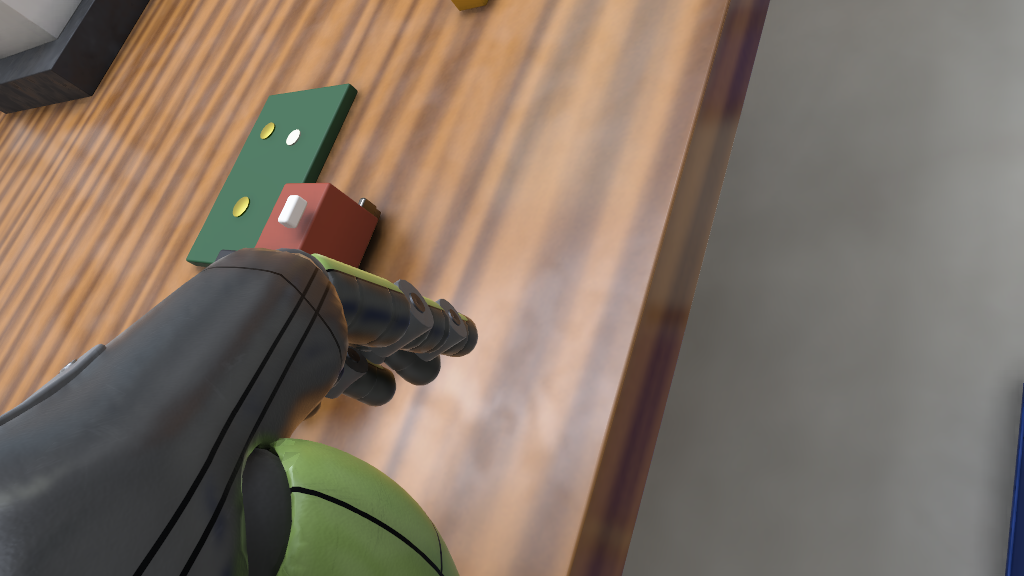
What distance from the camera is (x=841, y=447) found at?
1.05 metres

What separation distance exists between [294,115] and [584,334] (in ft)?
1.27

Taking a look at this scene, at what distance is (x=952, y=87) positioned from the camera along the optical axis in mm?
1197

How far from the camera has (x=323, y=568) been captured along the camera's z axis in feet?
0.30

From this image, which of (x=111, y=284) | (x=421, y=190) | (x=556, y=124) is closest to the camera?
(x=556, y=124)

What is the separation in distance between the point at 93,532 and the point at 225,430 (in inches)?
0.88

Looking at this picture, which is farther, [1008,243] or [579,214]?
[1008,243]

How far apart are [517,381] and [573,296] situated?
5.6cm

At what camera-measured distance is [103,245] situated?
73.5 centimetres

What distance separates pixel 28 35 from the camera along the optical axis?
1.00 meters

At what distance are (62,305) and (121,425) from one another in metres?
0.78

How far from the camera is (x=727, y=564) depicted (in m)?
1.06

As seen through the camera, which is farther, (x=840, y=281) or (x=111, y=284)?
(x=840, y=281)

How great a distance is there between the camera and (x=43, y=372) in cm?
67.9

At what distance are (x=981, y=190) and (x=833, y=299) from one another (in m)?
0.29

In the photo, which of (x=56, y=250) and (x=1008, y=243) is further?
(x=1008, y=243)

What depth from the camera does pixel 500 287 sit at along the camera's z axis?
1.329 feet

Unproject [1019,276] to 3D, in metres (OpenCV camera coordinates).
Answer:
(0.766, -0.017, 1.018)

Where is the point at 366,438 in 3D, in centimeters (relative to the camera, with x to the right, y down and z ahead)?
(-8.8, 9.1, 41.0)

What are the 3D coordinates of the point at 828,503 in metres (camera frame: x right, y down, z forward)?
(0.480, 0.327, 1.023)

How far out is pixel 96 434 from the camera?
0.254 ft

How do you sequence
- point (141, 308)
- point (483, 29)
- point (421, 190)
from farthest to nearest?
point (141, 308) → point (483, 29) → point (421, 190)

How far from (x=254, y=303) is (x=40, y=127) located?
1.19 metres
